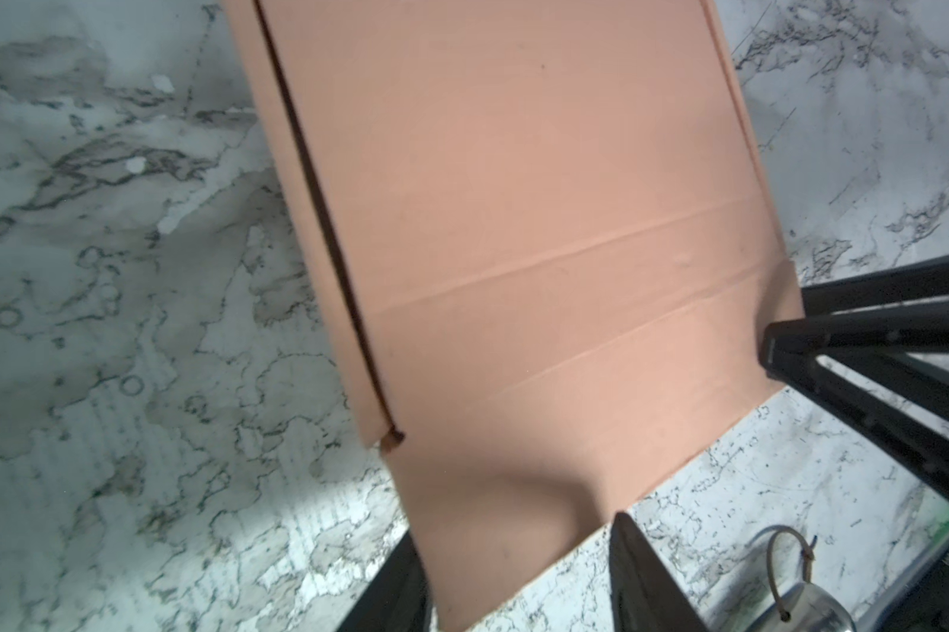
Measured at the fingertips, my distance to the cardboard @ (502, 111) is 9.2 centimetres.
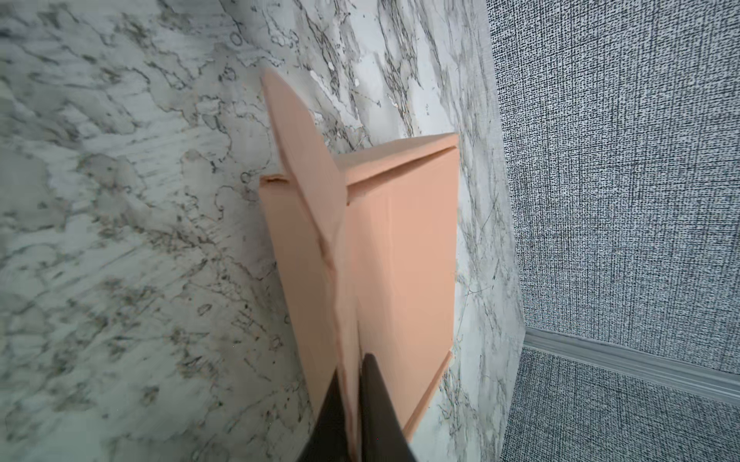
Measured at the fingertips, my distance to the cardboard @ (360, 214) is 5.4 centimetres.
